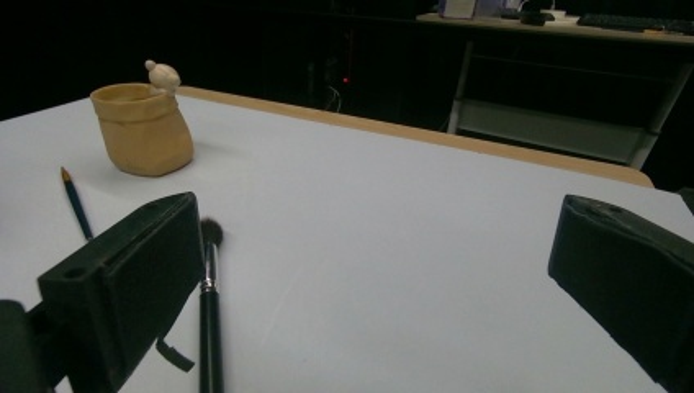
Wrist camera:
**In normalised coordinates running from -1 at the left edge to +1 at the right edge, is the cup's horizontal coordinate negative or positive? Answer in JSON.**
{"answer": "negative"}

**Is the cup closer to the left or right edge of the photo? Answer in JSON.**
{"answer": "left"}

